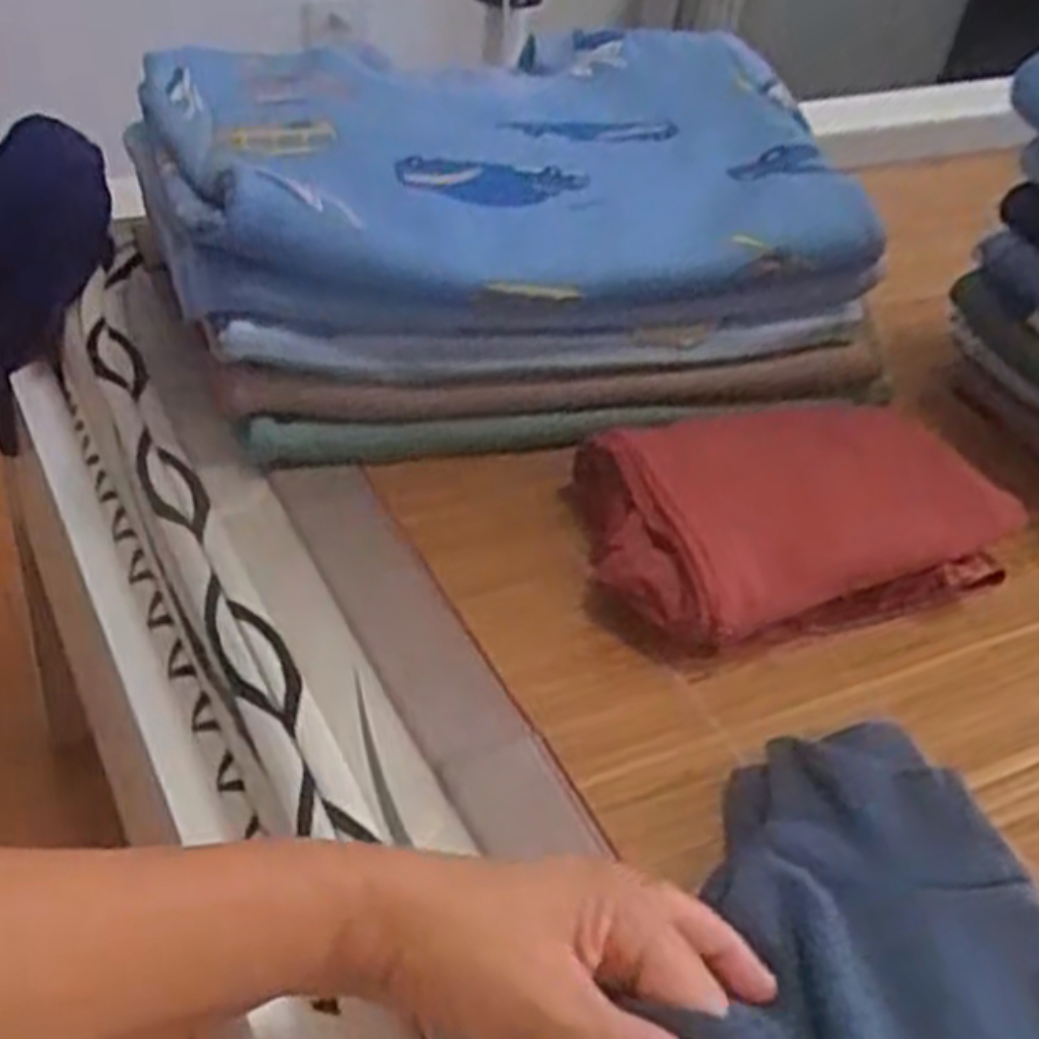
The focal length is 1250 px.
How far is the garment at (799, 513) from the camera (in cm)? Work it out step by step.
Edge pixels: (591, 571), (1025, 507)
Real size ≈ 20.8 cm
Apparent size = √((1025 - 591)² + (571 - 507)²) = 439 px
Distance from the camera = focal length × real size / apparent size = 1250 × 20.8 / 439 = 59.2 cm
